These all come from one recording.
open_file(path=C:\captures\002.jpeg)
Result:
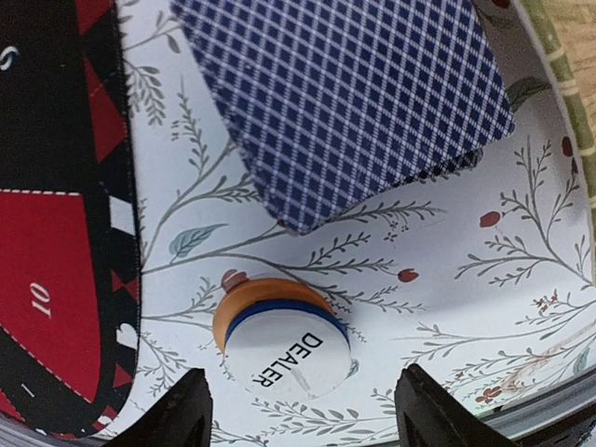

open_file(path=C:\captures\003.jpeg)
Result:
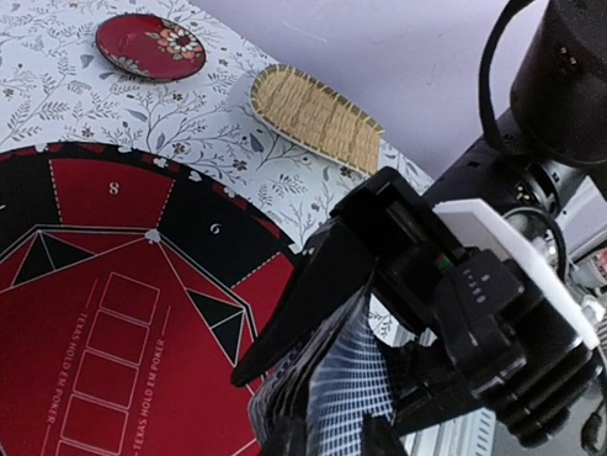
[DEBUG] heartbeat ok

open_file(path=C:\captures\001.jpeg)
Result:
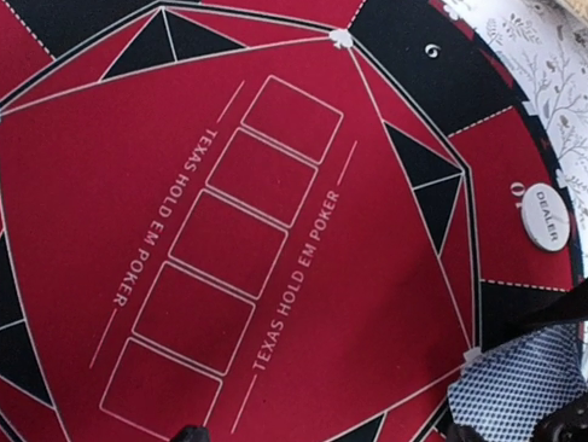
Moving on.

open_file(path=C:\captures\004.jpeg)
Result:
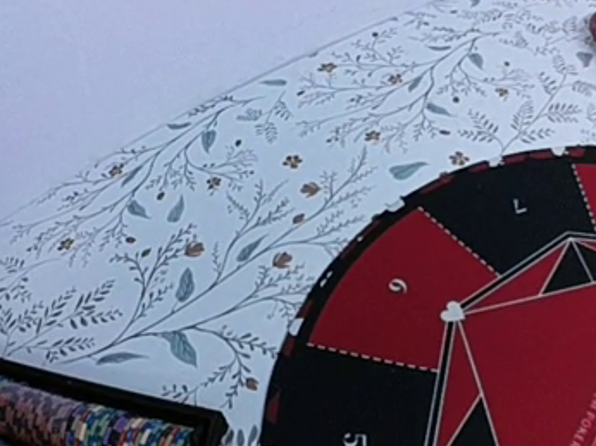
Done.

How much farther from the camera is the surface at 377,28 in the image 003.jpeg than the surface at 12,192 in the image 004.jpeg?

11.1cm

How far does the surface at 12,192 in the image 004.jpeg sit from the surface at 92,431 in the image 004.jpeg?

approximately 30.0cm

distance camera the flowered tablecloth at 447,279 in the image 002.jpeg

approximately 10.8cm

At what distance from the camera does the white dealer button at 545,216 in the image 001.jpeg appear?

approximately 23.8cm

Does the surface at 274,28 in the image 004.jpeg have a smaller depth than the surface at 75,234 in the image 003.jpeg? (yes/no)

no

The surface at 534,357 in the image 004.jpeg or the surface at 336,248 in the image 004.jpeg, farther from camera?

the surface at 336,248 in the image 004.jpeg

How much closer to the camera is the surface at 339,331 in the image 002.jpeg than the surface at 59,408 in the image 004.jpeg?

23.0cm

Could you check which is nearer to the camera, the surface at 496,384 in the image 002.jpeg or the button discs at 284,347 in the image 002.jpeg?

the button discs at 284,347 in the image 002.jpeg

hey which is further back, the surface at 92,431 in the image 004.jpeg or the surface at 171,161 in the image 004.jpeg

the surface at 171,161 in the image 004.jpeg

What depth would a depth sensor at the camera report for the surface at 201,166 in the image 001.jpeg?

approximately 19.1cm

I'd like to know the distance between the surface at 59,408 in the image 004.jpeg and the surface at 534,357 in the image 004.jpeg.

approximately 30.1cm

